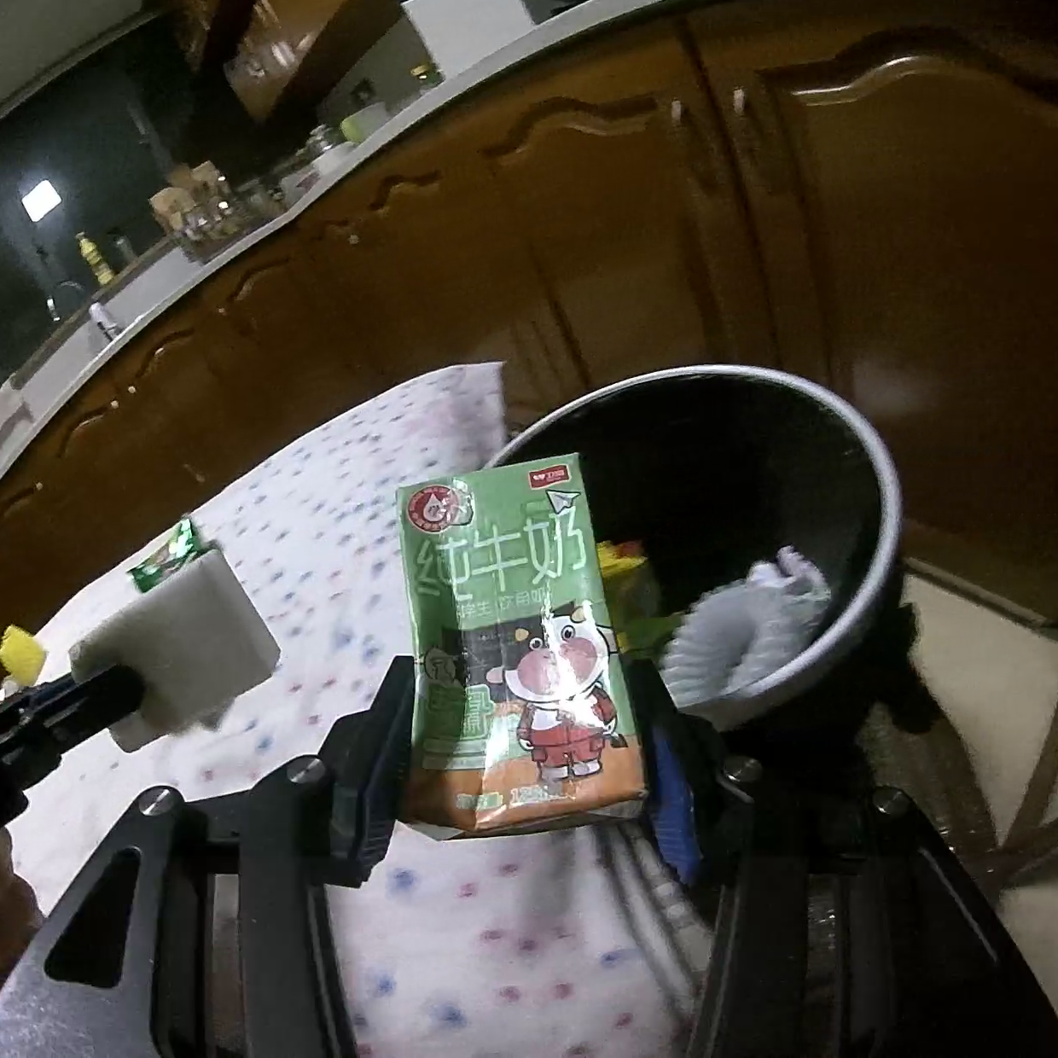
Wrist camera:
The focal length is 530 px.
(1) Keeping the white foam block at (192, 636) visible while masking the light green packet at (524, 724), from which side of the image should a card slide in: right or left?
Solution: Right.
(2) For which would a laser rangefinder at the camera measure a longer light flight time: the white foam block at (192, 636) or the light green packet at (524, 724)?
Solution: The white foam block.
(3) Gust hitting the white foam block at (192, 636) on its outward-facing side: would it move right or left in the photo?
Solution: Right.
